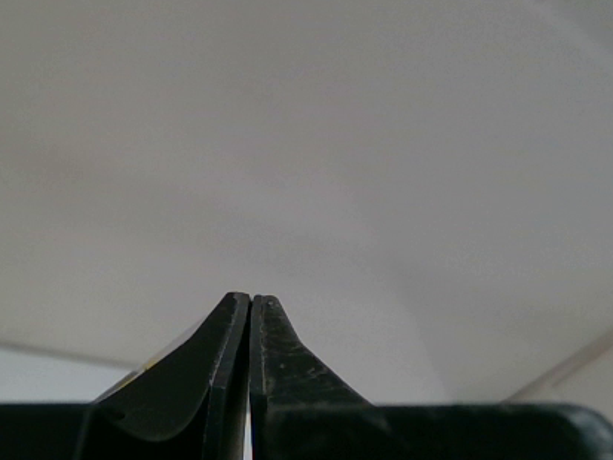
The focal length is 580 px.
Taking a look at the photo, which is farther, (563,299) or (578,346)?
(578,346)

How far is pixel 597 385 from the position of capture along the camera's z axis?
893 millimetres

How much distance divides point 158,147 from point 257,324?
35.0cm

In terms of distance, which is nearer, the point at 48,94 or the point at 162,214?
the point at 48,94

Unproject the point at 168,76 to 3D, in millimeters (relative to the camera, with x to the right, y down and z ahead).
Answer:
(-95, -106, 396)

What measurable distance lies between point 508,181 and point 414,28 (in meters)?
0.21

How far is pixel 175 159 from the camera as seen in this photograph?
1.486 feet

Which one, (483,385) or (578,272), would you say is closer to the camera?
(578,272)

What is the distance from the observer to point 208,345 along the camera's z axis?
0.338 feet

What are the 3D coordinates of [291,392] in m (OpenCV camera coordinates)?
(-0.002, 0.023, 0.082)

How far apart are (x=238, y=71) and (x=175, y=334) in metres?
0.34

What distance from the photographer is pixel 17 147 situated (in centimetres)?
41.4

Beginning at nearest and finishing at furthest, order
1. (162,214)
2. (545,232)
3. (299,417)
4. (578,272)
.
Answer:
(299,417)
(162,214)
(545,232)
(578,272)

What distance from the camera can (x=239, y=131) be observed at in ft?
1.46

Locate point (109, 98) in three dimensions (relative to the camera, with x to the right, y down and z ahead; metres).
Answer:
(-0.138, -0.092, 0.400)

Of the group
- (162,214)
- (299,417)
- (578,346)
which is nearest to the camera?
(299,417)

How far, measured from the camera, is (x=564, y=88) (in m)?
0.48

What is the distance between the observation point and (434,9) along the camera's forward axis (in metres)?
0.40

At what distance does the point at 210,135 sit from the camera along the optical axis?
442mm

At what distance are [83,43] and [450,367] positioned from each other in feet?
2.19

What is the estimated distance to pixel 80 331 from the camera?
0.61 metres

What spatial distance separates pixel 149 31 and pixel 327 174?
19.3cm

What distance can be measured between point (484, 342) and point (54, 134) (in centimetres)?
61.9
